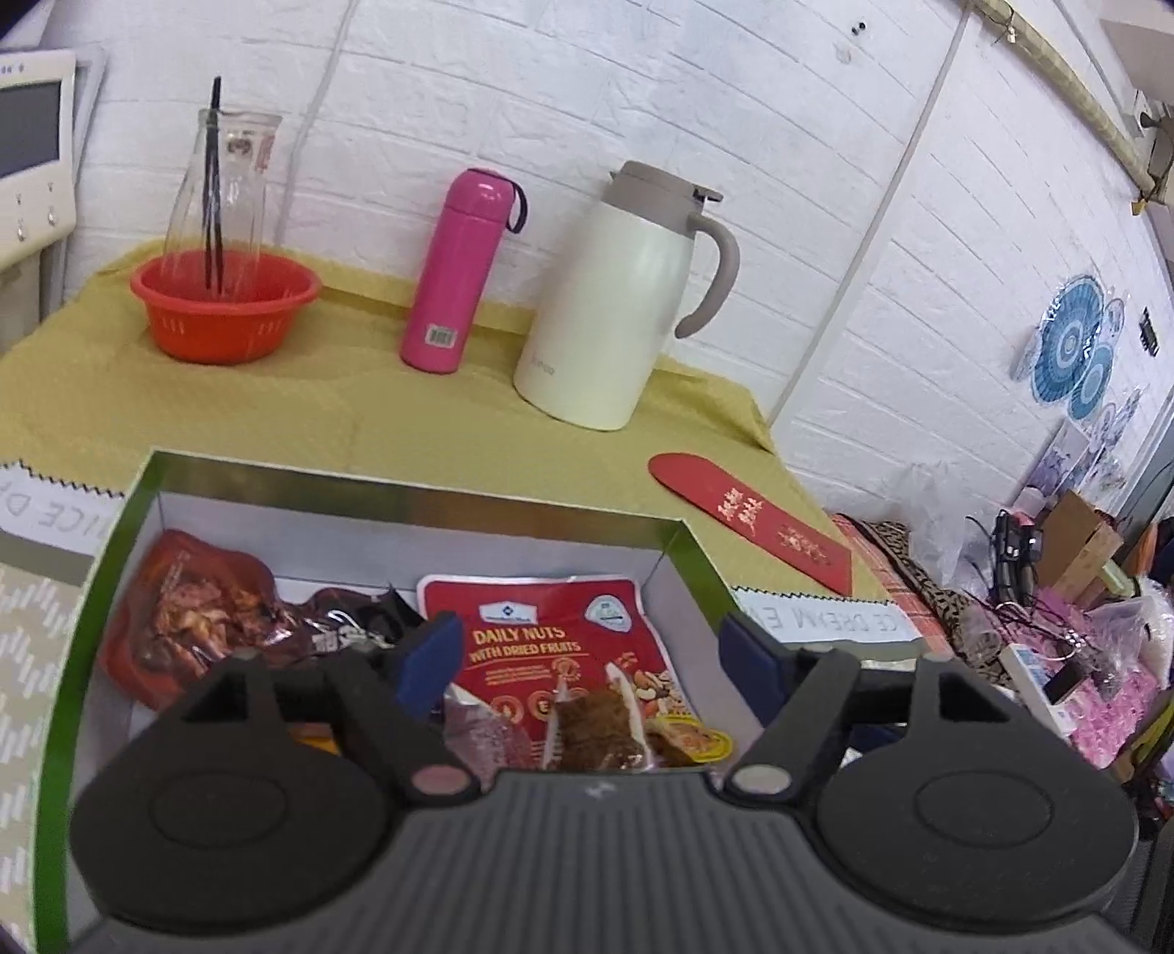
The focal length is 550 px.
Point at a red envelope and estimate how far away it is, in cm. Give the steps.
Position in the image: (695, 478)
Edge pixels: (657, 454), (851, 577)
Size in pixels = sqrt((851 - 657)^2 + (577 - 454)^2) = 230 px
Physical size: about 22.7 cm
Depth = focal length * physical size / size in pixels = 550 * 22.7 / 230 = 54.3 cm
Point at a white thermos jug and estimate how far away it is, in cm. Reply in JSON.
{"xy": [609, 306], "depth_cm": 47.9}
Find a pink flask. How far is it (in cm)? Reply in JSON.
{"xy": [478, 200], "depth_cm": 42.9}
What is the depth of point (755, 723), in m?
0.233
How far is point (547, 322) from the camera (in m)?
0.507
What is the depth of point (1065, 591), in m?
1.037
